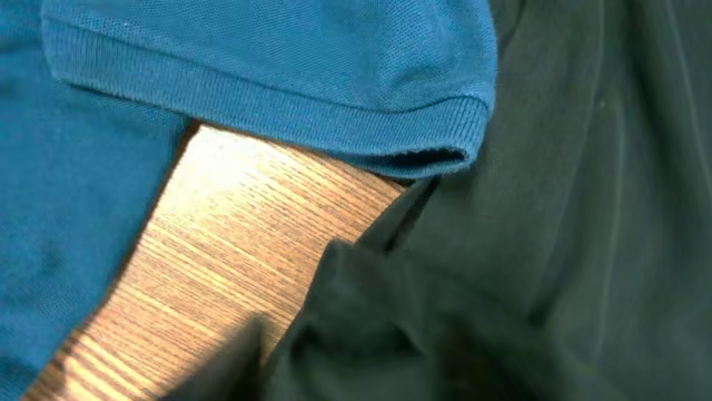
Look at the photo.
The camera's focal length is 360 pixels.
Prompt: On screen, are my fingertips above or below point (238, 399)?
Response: above

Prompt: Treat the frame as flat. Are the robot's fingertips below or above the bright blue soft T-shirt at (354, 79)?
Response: below

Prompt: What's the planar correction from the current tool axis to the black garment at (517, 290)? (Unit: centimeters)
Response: 6.9 cm to the right, 2.8 cm down

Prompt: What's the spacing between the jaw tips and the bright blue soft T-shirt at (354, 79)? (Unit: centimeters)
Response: 8.9 cm

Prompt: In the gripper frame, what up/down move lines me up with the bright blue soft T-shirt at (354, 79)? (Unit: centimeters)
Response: 5.4 cm up

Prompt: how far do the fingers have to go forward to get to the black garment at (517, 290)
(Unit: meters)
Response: 0.049 m

